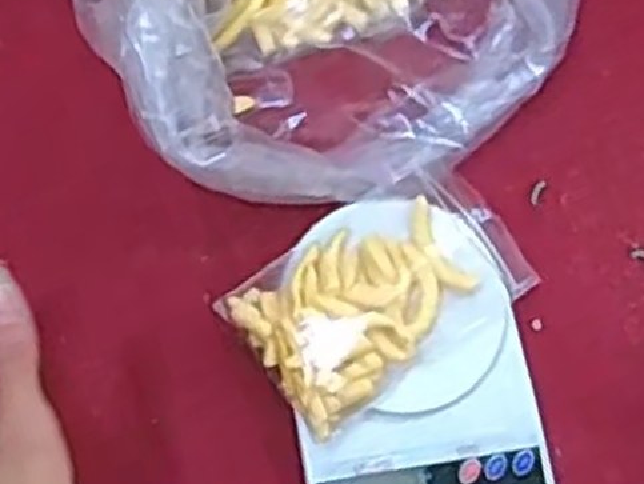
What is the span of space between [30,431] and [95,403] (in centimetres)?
16.4

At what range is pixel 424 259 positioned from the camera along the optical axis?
0.583 m

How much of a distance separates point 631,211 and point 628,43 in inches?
4.22

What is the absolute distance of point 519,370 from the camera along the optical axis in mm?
598

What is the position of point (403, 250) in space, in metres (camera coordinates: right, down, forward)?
(0.044, 0.004, 0.583)

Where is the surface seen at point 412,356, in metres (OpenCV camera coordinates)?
(0.047, 0.059, 0.574)

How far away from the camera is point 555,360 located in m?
0.621

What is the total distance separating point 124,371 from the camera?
2.022 ft

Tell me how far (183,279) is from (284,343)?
8.8cm

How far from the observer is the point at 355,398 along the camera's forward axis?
0.566 metres

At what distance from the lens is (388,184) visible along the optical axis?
60.7 cm

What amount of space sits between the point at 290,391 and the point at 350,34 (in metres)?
0.210

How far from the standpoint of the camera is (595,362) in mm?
622

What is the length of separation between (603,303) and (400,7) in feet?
0.694

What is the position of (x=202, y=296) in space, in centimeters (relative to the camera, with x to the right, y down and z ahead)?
(-7.0, 3.1, 62.3)

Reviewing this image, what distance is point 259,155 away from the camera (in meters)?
0.567

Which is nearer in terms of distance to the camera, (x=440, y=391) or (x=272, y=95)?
(x=440, y=391)

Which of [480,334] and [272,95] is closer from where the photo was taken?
[480,334]

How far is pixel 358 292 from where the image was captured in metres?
0.576

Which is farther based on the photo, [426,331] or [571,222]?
[571,222]

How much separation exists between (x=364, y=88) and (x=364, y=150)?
4.8 centimetres
